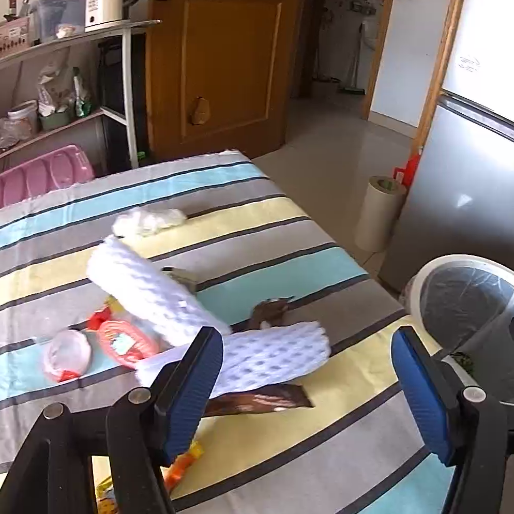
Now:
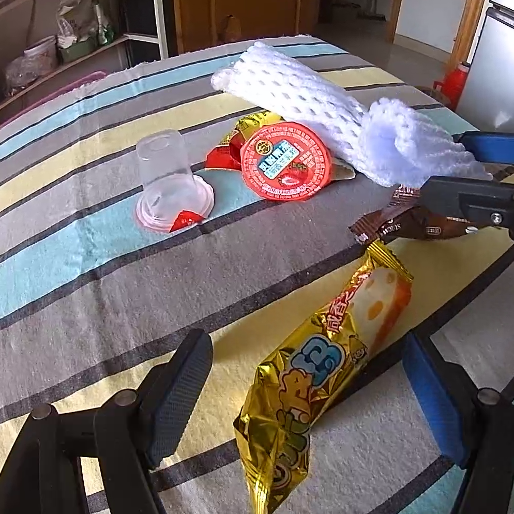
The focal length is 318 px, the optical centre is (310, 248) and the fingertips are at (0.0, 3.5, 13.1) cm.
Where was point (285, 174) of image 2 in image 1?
[129, 354]
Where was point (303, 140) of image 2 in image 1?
[135, 336]
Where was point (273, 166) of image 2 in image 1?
[120, 347]
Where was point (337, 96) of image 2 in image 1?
[167, 295]
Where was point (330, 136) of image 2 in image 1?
[154, 330]
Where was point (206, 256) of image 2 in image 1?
[79, 405]
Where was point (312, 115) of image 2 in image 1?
[143, 313]
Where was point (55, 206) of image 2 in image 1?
out of view
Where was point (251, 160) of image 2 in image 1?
[104, 340]
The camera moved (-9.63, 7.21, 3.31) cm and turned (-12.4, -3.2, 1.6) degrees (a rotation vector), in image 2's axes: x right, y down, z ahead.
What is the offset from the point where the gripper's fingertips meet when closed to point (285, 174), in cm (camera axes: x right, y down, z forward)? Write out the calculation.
Same point in image 1: (129, 354)
Lens distortion: too large to triangulate
Estimated depth: about 16.5 cm
Right of the camera = (x - centre x) * depth / focal length = (285 - 310) * 16.5 / 318 = -1.3 cm
Down from the camera = (y - centre y) * depth / focal length = (174 - 248) * 16.5 / 318 = -3.8 cm
From the fingertips = (right, down, depth) - fingertips = (-1.3, -3.8, 16.5) - (0.0, 3.5, 13.1) = (-1.3, -7.3, 3.4) cm
Would closing now pinch that exact spot? no
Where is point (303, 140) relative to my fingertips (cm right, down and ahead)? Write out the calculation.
Same point in image 1: (135, 336)
Lens distortion: too large to triangulate
Estimated depth: about 15.4 cm
Right of the camera: about -0.3 cm
Down from the camera: about -5.4 cm
From the fingertips = (right, down, depth) - fingertips = (-0.3, -5.4, 15.4) - (0.0, 3.5, 13.1) = (-0.3, -8.9, 2.3) cm
Would closing now pinch that exact spot? no
